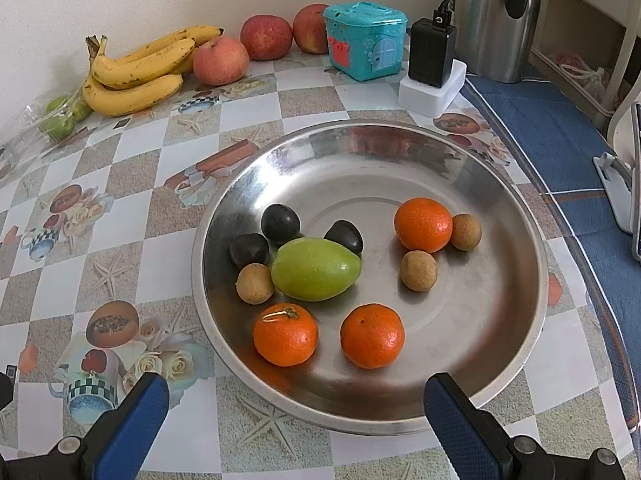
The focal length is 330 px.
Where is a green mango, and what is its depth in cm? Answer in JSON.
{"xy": [311, 267], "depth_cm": 19.2}
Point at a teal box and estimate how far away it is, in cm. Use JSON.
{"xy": [365, 34], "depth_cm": 27.7}
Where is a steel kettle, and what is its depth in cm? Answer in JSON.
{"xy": [479, 34], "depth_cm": 29.7}
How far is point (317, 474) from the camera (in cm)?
16.7
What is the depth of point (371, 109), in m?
0.307
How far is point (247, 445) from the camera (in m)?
0.180
